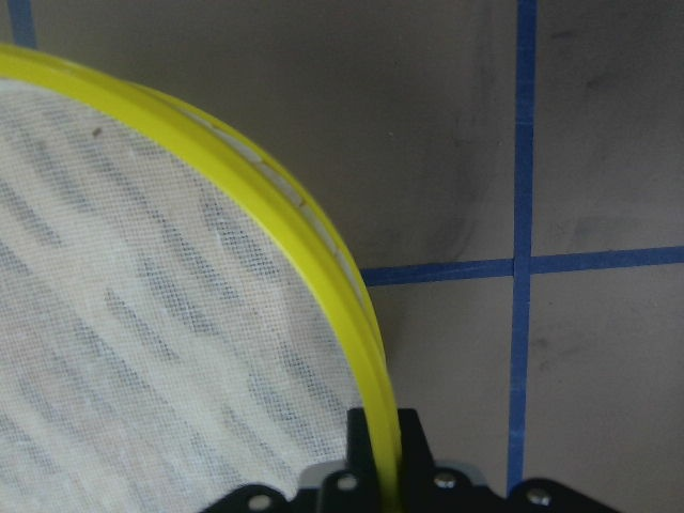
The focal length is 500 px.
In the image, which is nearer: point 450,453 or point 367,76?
point 367,76

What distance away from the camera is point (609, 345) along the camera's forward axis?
0.951ft

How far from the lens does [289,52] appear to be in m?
0.242

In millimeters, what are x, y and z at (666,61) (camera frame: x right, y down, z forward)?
(168, -102, 257)

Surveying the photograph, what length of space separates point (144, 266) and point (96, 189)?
0.112 feet

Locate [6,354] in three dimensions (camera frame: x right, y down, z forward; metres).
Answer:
(-0.143, 0.041, 0.210)

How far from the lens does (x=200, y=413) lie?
0.215 m

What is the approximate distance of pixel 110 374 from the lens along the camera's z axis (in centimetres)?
21.5

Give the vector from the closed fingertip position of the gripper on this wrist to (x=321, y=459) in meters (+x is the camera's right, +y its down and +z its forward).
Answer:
(-0.020, 0.018, 0.026)

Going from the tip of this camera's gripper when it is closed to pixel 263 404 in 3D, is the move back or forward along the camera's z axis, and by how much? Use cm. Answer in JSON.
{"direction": "forward", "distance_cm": 4.4}

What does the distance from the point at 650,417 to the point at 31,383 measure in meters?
0.337

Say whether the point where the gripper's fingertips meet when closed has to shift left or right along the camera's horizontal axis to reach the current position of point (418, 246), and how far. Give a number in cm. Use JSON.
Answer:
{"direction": "right", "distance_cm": 2.8}

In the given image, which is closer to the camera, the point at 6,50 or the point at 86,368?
the point at 6,50

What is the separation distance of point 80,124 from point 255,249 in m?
0.074

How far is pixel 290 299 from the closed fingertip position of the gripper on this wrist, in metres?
0.058

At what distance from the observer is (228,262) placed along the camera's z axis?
187 millimetres

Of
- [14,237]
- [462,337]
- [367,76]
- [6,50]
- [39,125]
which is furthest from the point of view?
[462,337]

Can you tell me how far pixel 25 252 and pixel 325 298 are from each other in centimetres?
13.7

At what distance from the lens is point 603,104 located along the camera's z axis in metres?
0.259

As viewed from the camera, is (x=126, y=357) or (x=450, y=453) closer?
(x=126, y=357)

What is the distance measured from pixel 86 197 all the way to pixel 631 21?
27.0 centimetres

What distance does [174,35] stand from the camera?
236 mm

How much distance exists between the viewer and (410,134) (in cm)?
25.4

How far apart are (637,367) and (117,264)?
289mm

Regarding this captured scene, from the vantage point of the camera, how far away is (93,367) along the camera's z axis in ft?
0.703

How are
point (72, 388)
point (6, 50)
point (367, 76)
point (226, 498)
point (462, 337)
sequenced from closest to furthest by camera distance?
1. point (226, 498)
2. point (6, 50)
3. point (72, 388)
4. point (367, 76)
5. point (462, 337)

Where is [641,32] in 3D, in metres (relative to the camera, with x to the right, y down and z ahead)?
(0.152, -0.115, 0.252)
